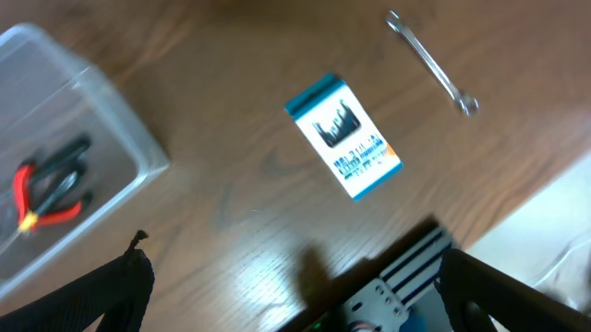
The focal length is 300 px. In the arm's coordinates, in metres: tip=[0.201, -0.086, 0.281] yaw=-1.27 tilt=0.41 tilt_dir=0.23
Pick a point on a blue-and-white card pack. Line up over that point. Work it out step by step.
Blue-and-white card pack: pixel (327, 112)
Spot straight below the gripper: (286, 187)
Offset right in the picture ≈ 0.049 m
Offset up in the picture ≈ 0.094 m
Picture right, in the arm's axes = (cos(yaw), sin(yaw)) = (cos(-1.27), sin(-1.27)) = (0.296, -0.955)
Picture up, in the arm's axes = (-sin(yaw), cos(yaw)) = (0.955, 0.296)
Move = offset right × picture right + offset up × picture up = 0.049 × (0.296, -0.955) + 0.094 × (0.955, 0.296) = (0.104, -0.019) m
New position = tip + move = (0.201, -0.086) + (0.104, -0.019) = (0.305, -0.105) m
Length of the move = √(0.104² + (-0.019)²) = 0.106 m
Lined up before the move (within 0.02 m)? 0.106 ≥ 0.02, so no
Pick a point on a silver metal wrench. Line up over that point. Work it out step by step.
Silver metal wrench: pixel (464, 100)
Spot straight below the gripper: (286, 187)
Offset right in the picture ≈ 0.229 m
Offset up in the picture ≈ 0.113 m
Picture right, in the arm's axes = (cos(yaw), sin(yaw)) = (cos(-1.27), sin(-1.27)) = (0.296, -0.955)
Picture up, in the arm's axes = (-sin(yaw), cos(yaw)) = (0.955, 0.296)
Move = offset right × picture right + offset up × picture up = 0.229 × (0.296, -0.955) + 0.113 × (0.955, 0.296) = (0.176, -0.185) m
New position = tip + move = (0.201, -0.086) + (0.176, -0.185) = (0.377, -0.271) m
Length of the move = √(0.176² + (-0.185)²) = 0.255 m
Lined up before the move (within 0.02 m)? 0.255 ≥ 0.02, so no
